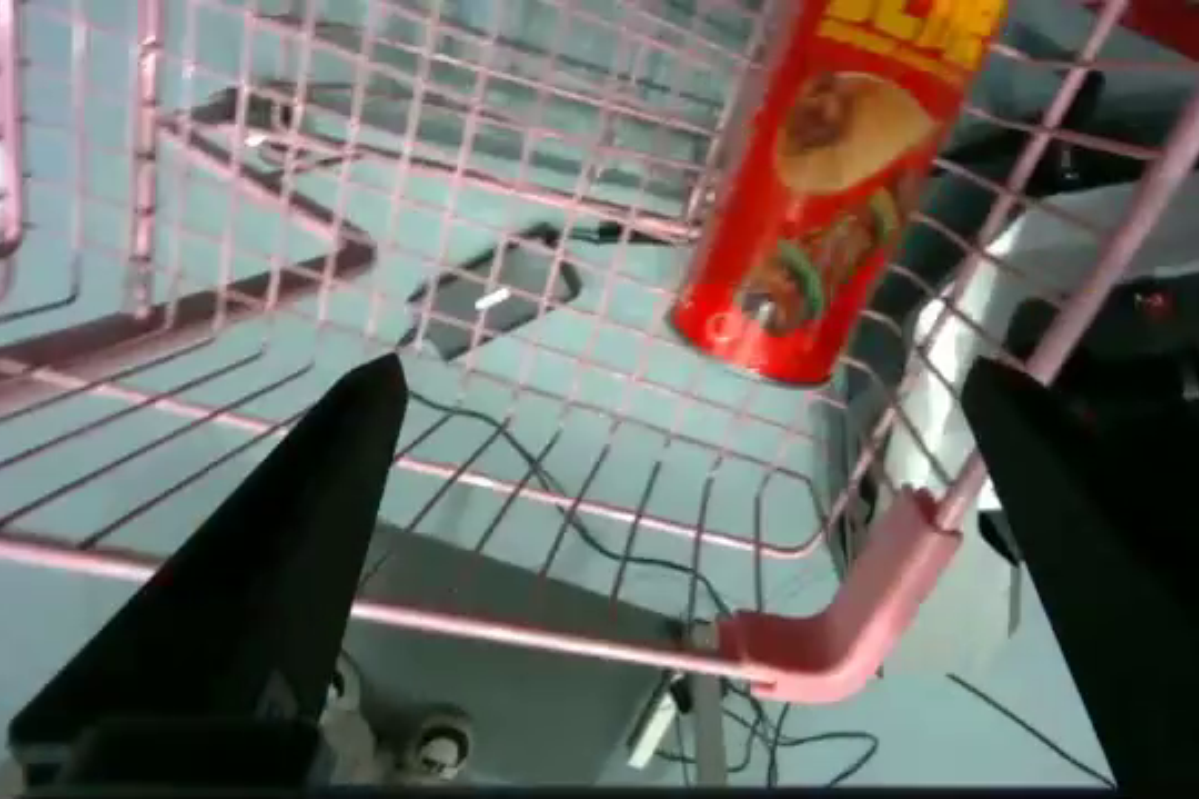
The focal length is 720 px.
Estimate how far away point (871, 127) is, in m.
0.219
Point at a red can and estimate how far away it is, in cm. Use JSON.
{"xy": [880, 63], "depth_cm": 21.2}
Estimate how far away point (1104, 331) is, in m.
0.736
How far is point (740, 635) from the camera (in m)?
0.267
